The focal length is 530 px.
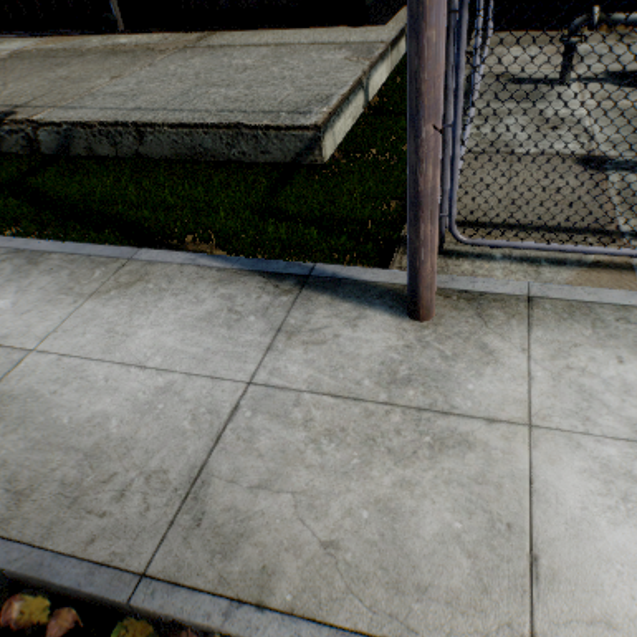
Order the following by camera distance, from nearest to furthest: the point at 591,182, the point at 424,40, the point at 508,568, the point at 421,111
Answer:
the point at 508,568, the point at 424,40, the point at 421,111, the point at 591,182

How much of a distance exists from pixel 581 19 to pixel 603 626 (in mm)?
8302

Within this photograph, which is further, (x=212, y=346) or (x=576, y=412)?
(x=212, y=346)

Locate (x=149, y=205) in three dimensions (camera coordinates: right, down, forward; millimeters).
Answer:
(-1936, -1314, 6170)

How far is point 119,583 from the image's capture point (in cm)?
272

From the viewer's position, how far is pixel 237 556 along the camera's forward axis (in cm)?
275

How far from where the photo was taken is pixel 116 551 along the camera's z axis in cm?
285

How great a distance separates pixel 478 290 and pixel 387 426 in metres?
1.58

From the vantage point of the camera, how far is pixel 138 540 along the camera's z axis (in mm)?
2885

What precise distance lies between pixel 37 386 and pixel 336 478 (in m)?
2.33

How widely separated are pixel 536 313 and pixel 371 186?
9.30 ft

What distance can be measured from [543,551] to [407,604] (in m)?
0.72

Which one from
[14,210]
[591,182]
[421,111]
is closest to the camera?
[421,111]

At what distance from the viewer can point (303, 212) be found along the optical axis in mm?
5782

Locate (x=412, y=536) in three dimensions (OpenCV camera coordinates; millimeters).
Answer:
(486, 1105, 2717)

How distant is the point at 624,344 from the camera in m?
3.60

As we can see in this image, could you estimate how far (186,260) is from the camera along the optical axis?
200 inches

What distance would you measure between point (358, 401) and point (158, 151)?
5.29m

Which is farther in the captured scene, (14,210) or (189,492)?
(14,210)

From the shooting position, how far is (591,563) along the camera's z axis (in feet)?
8.23

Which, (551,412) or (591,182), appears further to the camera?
(591,182)

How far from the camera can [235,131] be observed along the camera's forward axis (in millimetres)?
6682

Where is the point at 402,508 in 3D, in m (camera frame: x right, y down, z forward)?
(0.46, 1.01, 2.84)
